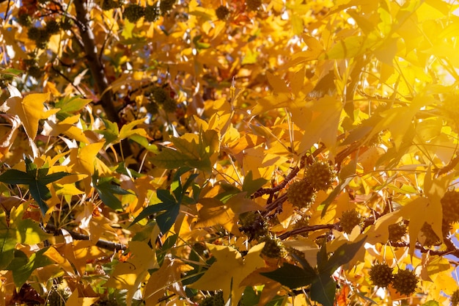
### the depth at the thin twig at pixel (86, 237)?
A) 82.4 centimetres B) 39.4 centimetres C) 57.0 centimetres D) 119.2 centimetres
D)

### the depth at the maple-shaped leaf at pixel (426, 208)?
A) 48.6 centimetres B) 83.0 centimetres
B)

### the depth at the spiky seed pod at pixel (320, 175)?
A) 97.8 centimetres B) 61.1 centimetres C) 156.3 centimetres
A)

